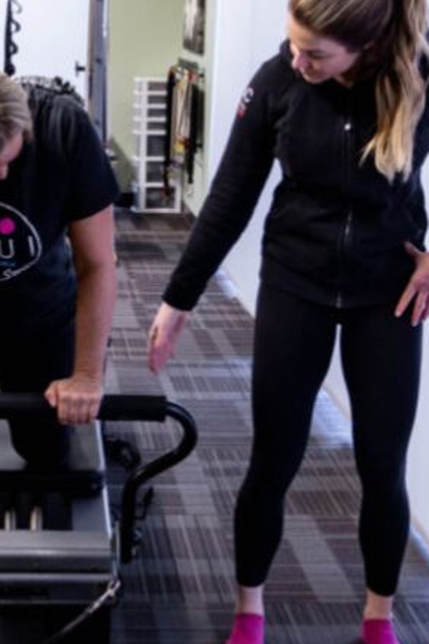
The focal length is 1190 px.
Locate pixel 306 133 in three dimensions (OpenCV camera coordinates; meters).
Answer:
(0.16, -0.34, 2.15)

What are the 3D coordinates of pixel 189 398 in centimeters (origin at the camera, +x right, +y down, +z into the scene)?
(-9, 28, 442)

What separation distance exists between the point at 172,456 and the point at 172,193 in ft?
22.3

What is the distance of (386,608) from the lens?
257 cm

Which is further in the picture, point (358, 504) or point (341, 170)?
point (358, 504)

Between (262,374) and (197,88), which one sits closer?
(262,374)

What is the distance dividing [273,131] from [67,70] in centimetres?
698

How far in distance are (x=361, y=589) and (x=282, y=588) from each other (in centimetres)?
19

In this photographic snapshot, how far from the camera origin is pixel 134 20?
893 centimetres

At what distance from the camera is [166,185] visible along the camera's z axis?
350 inches

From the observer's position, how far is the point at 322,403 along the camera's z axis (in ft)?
14.6

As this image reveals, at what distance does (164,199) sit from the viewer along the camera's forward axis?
899 cm

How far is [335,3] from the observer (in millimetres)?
1972

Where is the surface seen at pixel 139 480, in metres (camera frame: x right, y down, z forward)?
(-0.14, 0.30, 2.28)

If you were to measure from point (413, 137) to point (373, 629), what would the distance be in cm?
107

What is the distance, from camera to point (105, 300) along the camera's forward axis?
88.7 inches

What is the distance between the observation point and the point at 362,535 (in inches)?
98.1

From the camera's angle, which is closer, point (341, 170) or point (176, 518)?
point (341, 170)

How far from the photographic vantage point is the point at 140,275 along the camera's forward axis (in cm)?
658

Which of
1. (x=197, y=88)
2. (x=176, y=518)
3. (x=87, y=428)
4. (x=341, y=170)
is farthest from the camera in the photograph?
(x=197, y=88)

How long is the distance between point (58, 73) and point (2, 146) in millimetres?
7186

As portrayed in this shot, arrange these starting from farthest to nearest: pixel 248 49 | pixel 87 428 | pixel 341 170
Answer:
pixel 248 49, pixel 87 428, pixel 341 170

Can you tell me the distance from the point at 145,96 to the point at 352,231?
22.4ft
